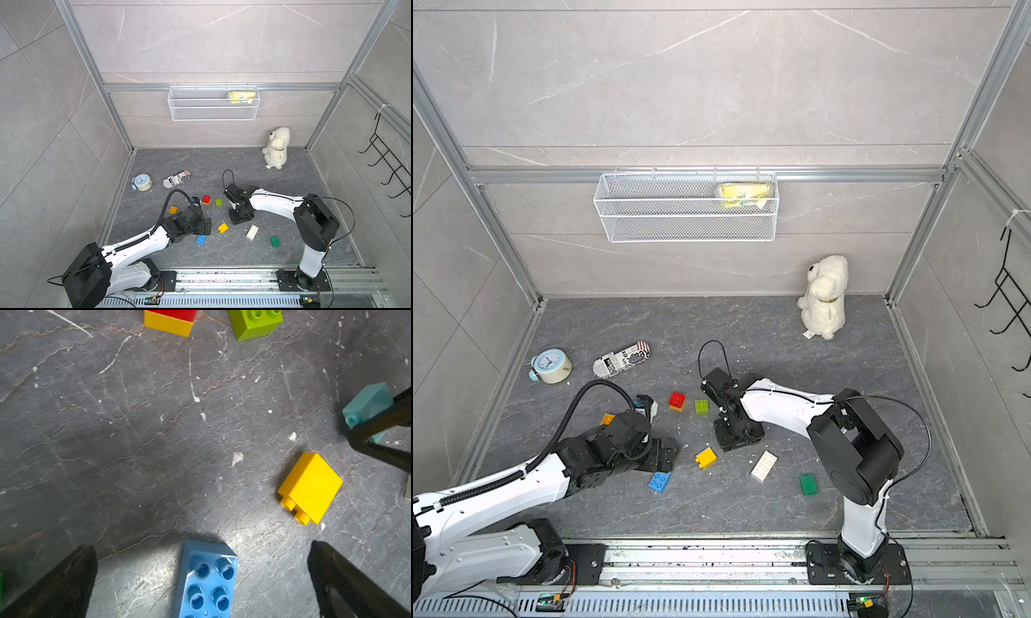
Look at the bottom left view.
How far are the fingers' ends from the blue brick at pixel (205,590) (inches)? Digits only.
2.0

